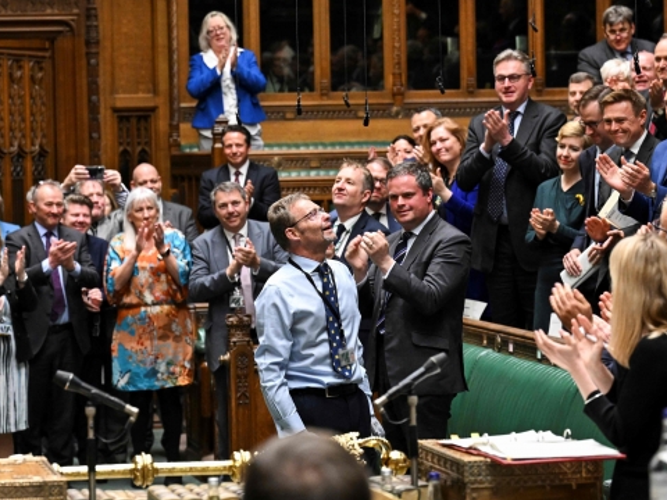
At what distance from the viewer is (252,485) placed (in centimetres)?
251

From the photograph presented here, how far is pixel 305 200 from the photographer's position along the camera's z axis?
6388 millimetres

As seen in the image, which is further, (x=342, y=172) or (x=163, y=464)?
(x=342, y=172)

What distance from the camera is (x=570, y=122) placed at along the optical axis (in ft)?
29.9

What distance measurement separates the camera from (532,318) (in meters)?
9.46

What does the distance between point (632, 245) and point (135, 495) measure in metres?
1.80

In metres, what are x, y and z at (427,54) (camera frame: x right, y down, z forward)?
(0.98, -2.04, 15.67)

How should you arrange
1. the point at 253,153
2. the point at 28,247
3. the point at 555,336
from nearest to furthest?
the point at 555,336 < the point at 28,247 < the point at 253,153

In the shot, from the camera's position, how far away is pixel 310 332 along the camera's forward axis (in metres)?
6.16

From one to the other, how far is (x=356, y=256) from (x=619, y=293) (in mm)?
3495

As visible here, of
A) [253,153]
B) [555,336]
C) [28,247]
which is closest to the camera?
[555,336]

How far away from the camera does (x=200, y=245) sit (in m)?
9.05

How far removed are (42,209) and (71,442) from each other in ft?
4.92

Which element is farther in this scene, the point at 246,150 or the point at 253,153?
the point at 253,153

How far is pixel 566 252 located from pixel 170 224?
285 cm

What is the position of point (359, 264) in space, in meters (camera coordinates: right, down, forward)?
(0.13, 0.08, 7.78)

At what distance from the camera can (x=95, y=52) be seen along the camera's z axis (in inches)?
577

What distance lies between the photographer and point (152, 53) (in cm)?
1485

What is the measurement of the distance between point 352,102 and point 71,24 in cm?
298

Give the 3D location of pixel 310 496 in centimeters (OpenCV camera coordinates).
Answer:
(-4, 40, 245)

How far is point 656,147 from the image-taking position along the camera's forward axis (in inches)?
327

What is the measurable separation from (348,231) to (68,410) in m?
2.11
